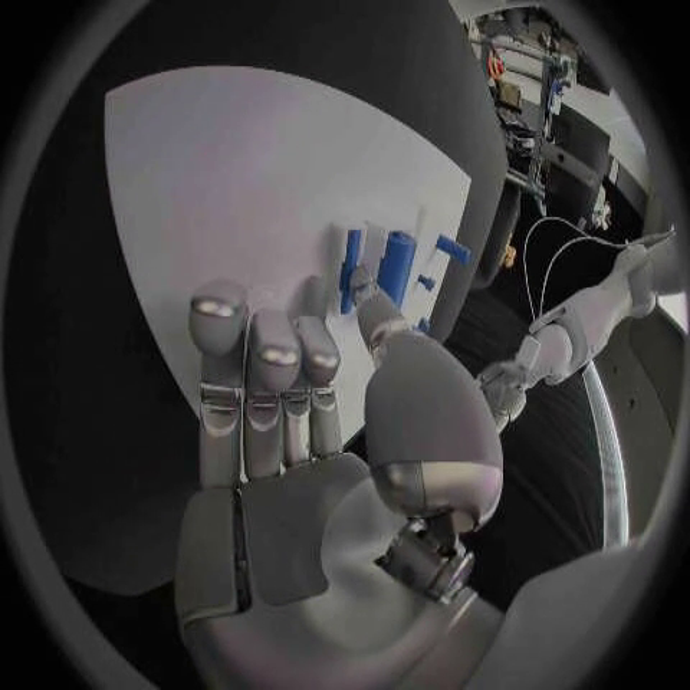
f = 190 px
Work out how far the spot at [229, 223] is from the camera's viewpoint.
79 mm

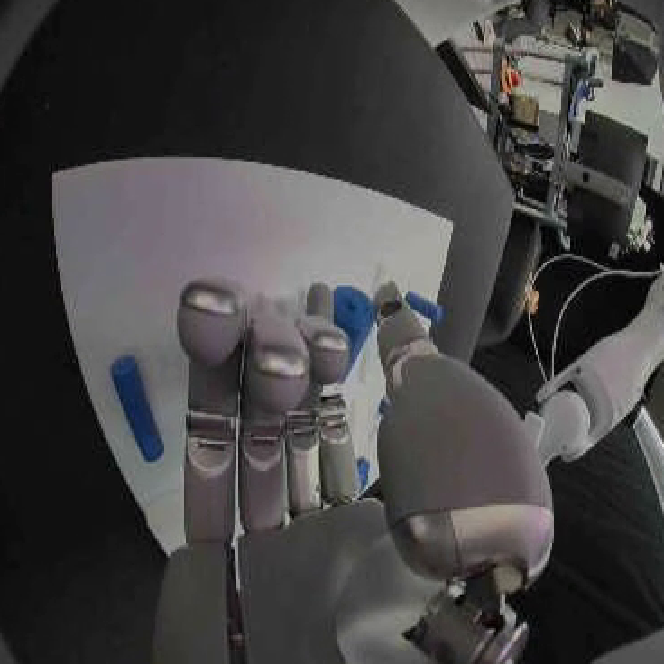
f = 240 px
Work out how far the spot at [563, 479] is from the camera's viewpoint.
905 mm

